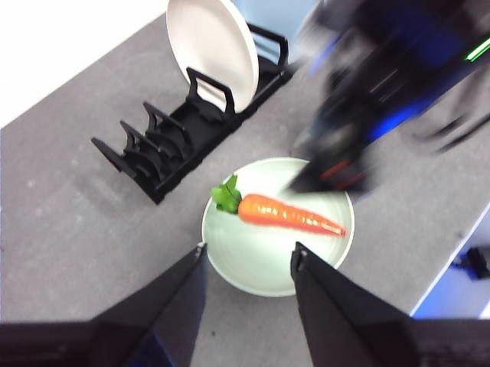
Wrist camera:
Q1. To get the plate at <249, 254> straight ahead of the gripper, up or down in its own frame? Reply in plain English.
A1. In the gripper's own frame, the vertical direction toward the plate at <249, 254> is down.

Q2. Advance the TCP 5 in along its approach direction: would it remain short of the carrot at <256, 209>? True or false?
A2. true

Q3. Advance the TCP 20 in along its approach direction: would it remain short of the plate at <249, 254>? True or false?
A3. false

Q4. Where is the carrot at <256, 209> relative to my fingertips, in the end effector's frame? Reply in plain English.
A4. The gripper should go 0.3 in to the right, 4.9 in down and 12.2 in forward.

